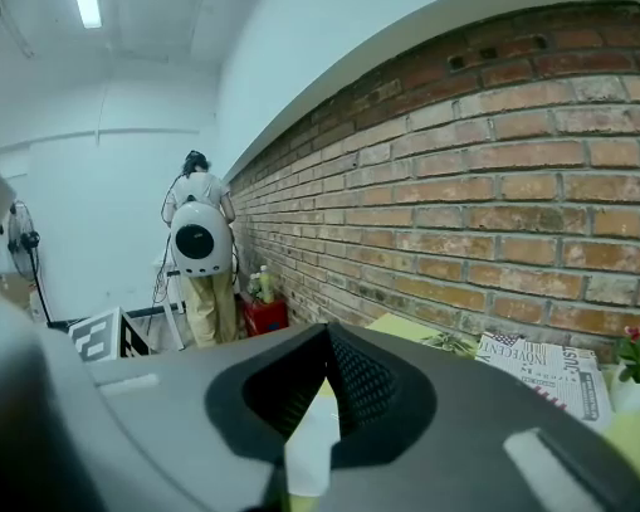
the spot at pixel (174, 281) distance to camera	199.0 cm
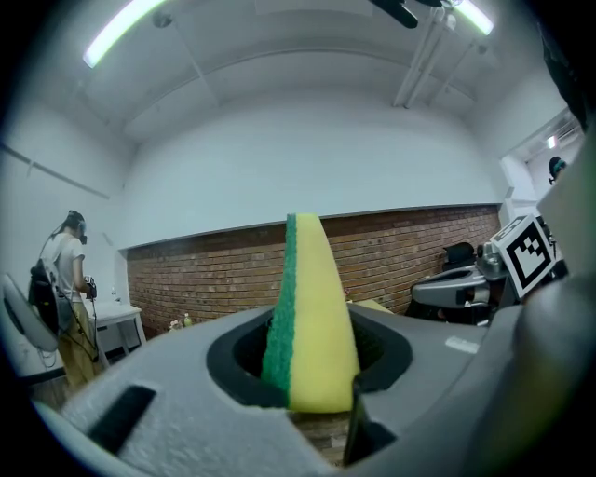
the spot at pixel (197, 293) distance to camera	107.0 cm
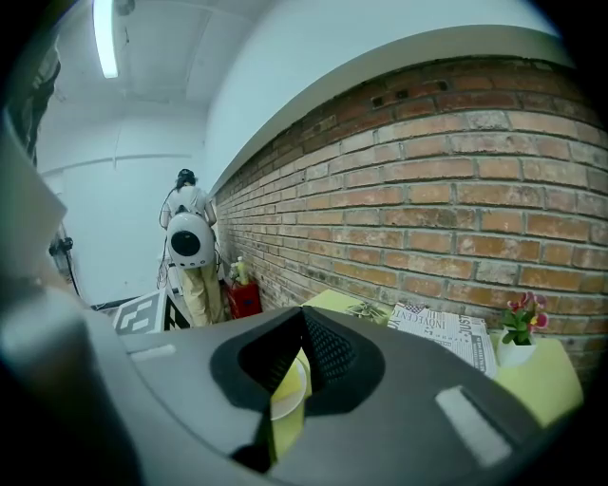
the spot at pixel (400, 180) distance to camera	32.4 cm
